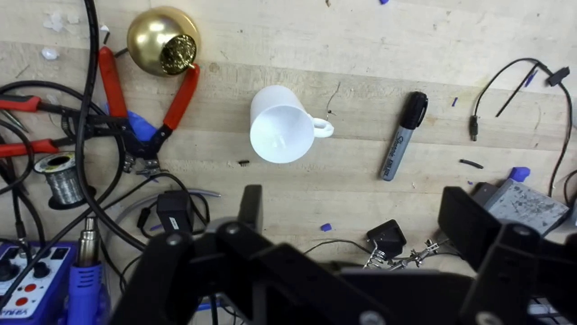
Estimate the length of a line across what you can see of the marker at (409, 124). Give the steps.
Physical span ≈ 13.7 cm
Edges: (388, 180), (422, 92)
Span in pixels = √((422 - 388)² + (180 - 92)²) = 94 px
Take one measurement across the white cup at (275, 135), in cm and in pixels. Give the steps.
Physical span ≈ 7.6 cm
Edges: (258, 156), (301, 105)
Span in pixels = √((301 - 258)² + (156 - 105)²) = 67 px
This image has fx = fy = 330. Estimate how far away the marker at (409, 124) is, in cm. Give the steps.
Distance from the camera = focal length · physical span / span in pixels = 330 · 13.7 / 94 = 48.1 cm
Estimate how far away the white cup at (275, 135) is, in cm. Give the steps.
Distance from the camera = focal length · physical span / span in pixels = 330 · 7.6 / 67 = 37.4 cm
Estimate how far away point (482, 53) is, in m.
0.443
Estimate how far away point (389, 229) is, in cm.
56.9
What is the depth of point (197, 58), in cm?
39.5
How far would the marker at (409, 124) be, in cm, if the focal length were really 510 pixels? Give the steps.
Distance from the camera = focal length · physical span / span in pixels = 510 · 13.7 / 94 = 74.3 cm
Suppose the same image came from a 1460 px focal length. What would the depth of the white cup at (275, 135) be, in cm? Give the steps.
Distance from the camera = focal length · physical span / span in pixels = 1460 · 7.6 / 67 = 165.6 cm
